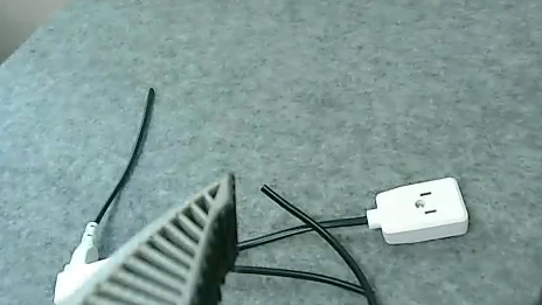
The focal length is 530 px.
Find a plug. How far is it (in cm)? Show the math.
Position in the image: (425, 212)
Edges: (368, 221), (464, 204)
Size in pixels = √((464 − 368)² + (221 − 204)²) = 97 px
Real size ≈ 5.6 cm
Distance = focal length × real size ÷ size in pixels = 530 × 5.6 ÷ 97 = 30.6 cm
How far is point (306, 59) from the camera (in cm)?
43.8
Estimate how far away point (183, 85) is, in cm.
43.5
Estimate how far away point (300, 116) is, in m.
0.40
